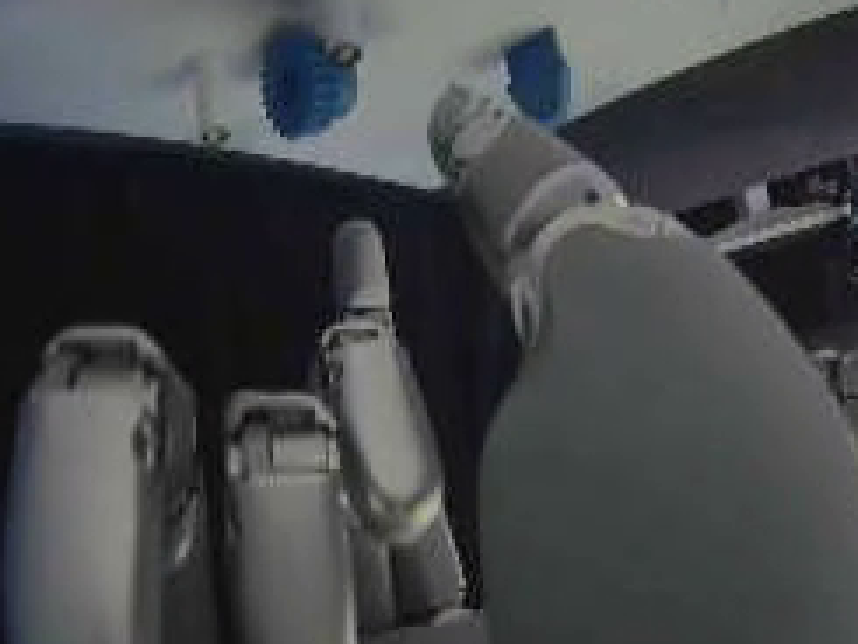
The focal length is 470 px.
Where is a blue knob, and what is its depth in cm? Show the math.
Location: (309, 85)
Edges: (308, 29), (308, 134)
Apparent size = 134 - 29 = 105 px
Real size: about 2.4 cm
Depth = focal length * real size / apparent size = 470 * 2.4 / 105 = 10.7 cm
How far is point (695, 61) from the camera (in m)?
0.188
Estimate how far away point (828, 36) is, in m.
0.170
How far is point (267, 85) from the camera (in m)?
0.112
